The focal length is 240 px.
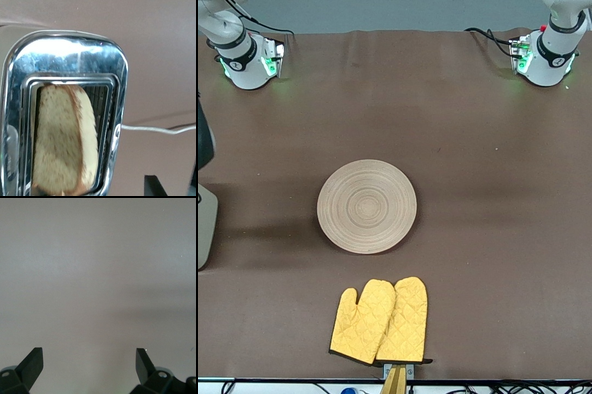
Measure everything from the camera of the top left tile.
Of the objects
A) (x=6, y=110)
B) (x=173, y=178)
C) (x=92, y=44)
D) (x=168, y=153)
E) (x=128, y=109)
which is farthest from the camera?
(x=173, y=178)

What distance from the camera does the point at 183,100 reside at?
0.667 m

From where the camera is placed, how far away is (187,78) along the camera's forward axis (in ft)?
2.129

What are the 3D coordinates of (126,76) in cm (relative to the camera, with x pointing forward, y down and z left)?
(30.3, -2.7, -3.6)

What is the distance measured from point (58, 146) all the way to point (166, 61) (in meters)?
0.420

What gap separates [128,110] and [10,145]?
1.189ft

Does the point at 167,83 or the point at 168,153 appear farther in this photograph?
the point at 168,153

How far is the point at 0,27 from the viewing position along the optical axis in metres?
0.345

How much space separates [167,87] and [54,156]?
0.434 metres

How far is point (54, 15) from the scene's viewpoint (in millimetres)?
410

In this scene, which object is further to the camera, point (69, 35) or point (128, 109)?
point (128, 109)

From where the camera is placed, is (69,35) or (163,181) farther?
(163,181)

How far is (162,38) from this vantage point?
1.836 feet

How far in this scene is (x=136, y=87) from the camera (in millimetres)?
560

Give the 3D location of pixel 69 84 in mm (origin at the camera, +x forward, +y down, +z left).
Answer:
(256, -14, 31)

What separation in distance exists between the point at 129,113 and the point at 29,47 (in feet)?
1.256

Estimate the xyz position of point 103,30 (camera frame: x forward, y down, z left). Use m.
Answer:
(0.471, -0.133, -0.011)

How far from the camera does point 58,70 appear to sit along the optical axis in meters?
0.247

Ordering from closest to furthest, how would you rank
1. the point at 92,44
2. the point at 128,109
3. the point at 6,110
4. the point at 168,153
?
the point at 6,110, the point at 92,44, the point at 128,109, the point at 168,153

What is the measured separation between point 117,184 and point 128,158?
7.4 cm

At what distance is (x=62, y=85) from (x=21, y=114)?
0.166 feet

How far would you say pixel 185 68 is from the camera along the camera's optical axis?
633 millimetres

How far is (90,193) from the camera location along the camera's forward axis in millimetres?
327
